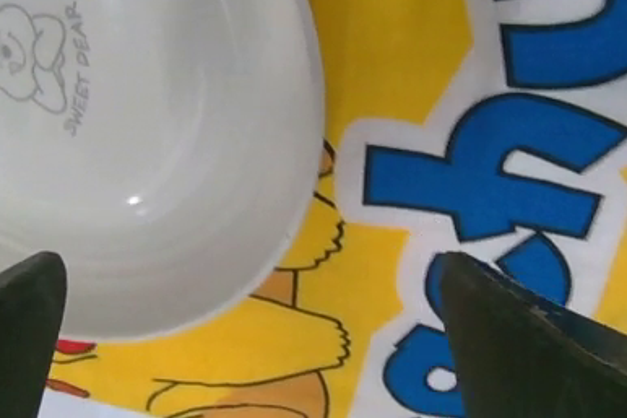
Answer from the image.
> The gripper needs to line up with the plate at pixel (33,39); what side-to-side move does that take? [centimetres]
Something like 6.7 centimetres to the left.
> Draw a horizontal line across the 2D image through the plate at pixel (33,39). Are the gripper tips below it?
Yes.
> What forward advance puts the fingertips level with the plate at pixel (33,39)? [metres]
0.076 metres from the fingertips.
